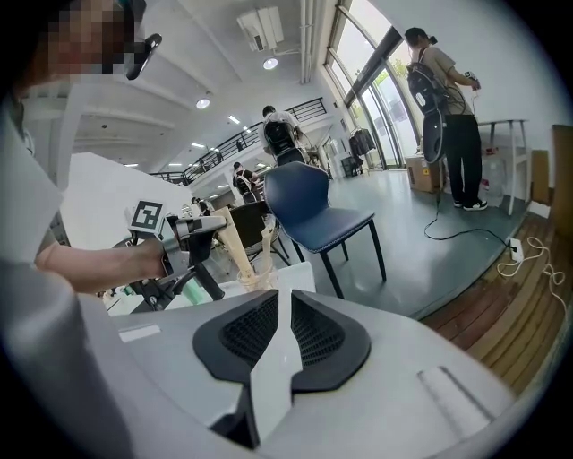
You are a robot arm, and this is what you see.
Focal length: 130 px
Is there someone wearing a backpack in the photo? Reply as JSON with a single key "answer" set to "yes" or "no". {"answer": "yes"}
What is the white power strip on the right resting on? The white power strip is resting on the wooden floor.
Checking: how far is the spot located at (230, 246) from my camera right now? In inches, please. 11.2
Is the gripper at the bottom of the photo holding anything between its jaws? No, the gripper doesn't appear to be holding anything.
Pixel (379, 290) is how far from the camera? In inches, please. 24.9
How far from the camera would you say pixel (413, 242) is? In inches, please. 31.9
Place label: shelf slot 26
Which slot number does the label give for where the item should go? Slot 26
